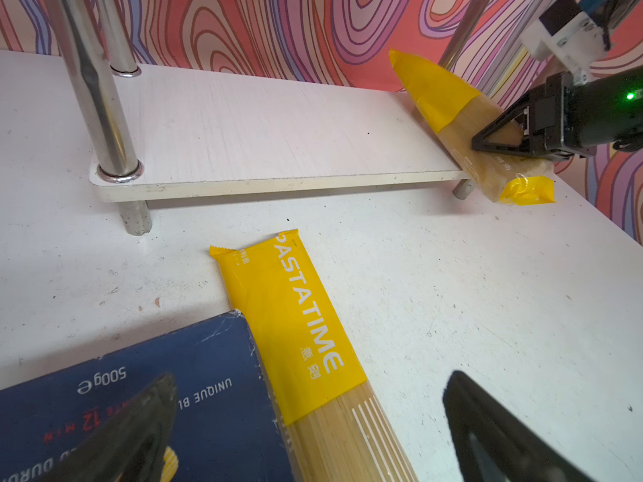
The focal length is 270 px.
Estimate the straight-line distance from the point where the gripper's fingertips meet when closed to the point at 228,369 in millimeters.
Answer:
65

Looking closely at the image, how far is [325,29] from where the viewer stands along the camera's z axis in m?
0.534

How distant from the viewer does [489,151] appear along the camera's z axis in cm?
33.3

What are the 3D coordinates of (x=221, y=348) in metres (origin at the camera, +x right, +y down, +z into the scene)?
(-0.055, 0.054, 0.145)

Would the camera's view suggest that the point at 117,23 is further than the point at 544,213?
No

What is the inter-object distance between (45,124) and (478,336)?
0.536m

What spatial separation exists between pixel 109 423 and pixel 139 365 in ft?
0.232

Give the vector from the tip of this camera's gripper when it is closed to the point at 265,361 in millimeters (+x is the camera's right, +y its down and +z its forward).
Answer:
(-36, 33, 102)

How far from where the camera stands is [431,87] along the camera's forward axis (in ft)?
1.293

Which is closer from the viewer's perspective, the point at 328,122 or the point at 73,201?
the point at 73,201

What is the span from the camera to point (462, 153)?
1.156 ft

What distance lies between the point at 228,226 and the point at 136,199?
0.092m

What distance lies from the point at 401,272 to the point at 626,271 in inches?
17.11

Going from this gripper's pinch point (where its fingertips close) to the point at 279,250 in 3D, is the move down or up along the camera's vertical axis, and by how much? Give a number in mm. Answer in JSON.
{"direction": "up", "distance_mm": 41}

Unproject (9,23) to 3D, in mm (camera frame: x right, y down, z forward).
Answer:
(-450, -292, 362)

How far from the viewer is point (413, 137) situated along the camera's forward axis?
0.387m

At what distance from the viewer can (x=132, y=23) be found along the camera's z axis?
0.415 metres

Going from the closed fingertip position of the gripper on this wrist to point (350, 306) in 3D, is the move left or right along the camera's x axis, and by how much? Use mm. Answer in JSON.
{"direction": "right", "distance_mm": 33}

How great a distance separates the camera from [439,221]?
39.8 cm

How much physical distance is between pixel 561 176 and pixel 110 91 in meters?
0.884

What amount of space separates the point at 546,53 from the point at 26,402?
1.566ft

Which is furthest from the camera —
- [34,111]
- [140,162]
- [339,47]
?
[339,47]

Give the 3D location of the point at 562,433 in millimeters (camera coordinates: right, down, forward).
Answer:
(220, 165, 260)

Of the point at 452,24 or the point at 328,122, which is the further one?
the point at 452,24

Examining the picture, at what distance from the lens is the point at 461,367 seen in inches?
10.55

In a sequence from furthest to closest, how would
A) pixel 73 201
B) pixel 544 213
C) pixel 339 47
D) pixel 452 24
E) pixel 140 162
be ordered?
pixel 452 24, pixel 339 47, pixel 544 213, pixel 73 201, pixel 140 162

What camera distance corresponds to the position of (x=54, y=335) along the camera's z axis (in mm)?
187
